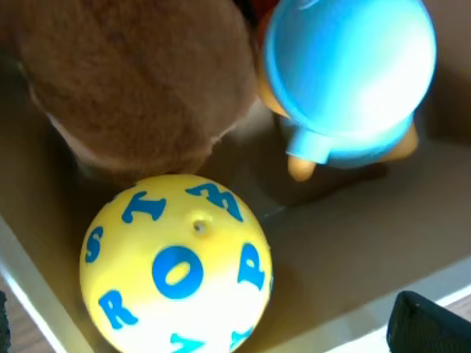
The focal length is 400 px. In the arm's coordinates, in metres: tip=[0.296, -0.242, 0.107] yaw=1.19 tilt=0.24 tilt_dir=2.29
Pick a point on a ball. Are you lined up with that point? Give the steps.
Ball: pixel (178, 280)
Where the gripper would land: (184, 286)
Offset right in the image ≈ -0.001 m
Offset up in the image ≈ 0.001 m
Image right, in the arm's axes = (cos(yaw), sin(yaw)) = (cos(1.19), sin(1.19)) = (0.372, 0.928)
Image up, in the arm's axes = (-sin(yaw), cos(yaw)) = (-0.928, 0.372)
Move = offset right × image right + offset up × image up = -0.001 × (0.372, 0.928) + 0.001 × (-0.928, 0.372) = (-0.001, -0.001) m
Target = tip + move = (0.296, -0.242) + (-0.001, -0.001) = (0.295, -0.243) m
Distance to move = √((-0.001)² + (-0.001)²) = 0.001 m
Lined up (within 0.02 m)? 0.001 < 0.02, so yes
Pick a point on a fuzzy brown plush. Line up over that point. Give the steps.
Fuzzy brown plush: pixel (120, 26)
Where the gripper would land: (184, 286)
Offset right in the image ≈ -0.016 m
Offset up in the image ≈ 0.068 m
Image right, in the arm's axes = (cos(yaw), sin(yaw)) = (cos(1.19), sin(1.19)) = (0.372, 0.928)
Image up, in the arm's axes = (-sin(yaw), cos(yaw)) = (-0.928, 0.372)
Move = offset right × image right + offset up × image up = -0.016 × (0.372, 0.928) + 0.068 × (-0.928, 0.372) = (-0.069, 0.010) m
Target = tip + move = (0.296, -0.242) + (-0.069, 0.010) = (0.227, -0.232) m
Distance to move = √((-0.069)² + 0.010²) = 0.070 m
Lined up before moving (within 0.02 m)? 0.070 ≥ 0.02, so no
